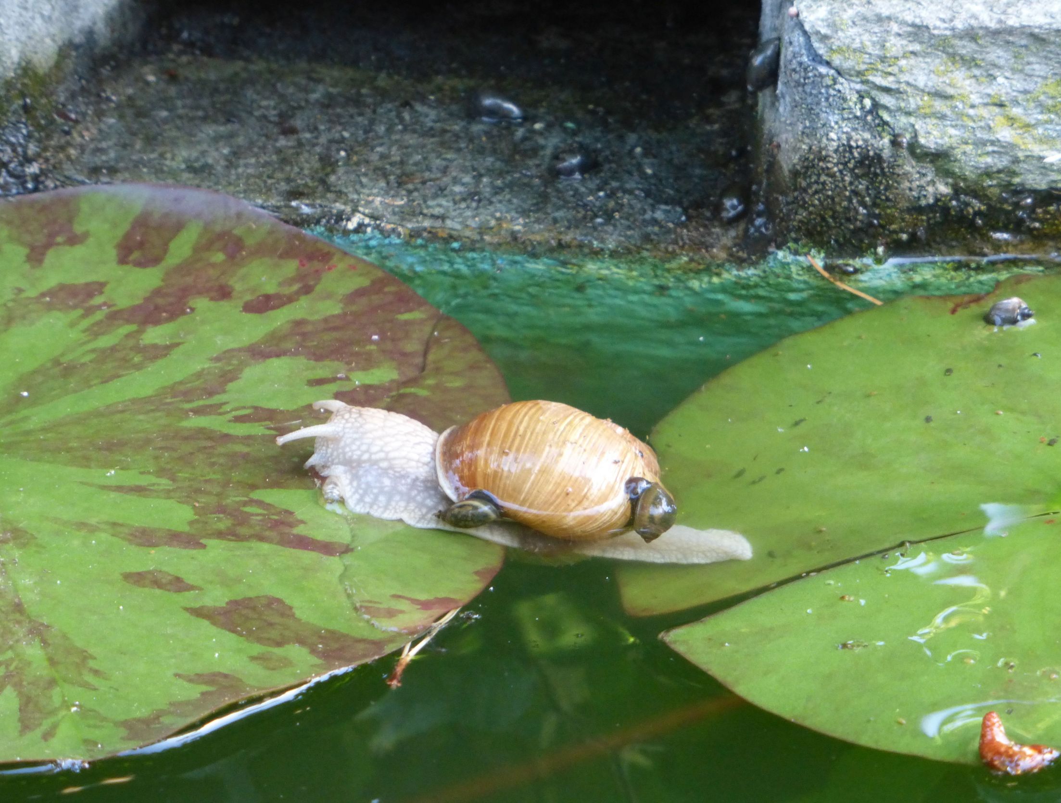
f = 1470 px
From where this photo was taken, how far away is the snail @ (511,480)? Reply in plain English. Measured from the camera, the snail @ (511,480) is 10.1in away.
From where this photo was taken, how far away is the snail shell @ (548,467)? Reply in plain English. Measured from the camera, the snail shell @ (548,467) is 10.1in away.
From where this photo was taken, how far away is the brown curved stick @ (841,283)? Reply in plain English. Measured from the camera, the brown curved stick @ (841,283) is 12.4in away.
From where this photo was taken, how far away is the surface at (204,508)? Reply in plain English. Measured from the camera, the surface at (204,508) is 9.7in away.
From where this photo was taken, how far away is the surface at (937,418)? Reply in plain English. Measured from the camera, the surface at (937,418) is 10.1in away.
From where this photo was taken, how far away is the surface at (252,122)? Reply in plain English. Measured from the camera, the surface at (252,122) is 14.7in away.
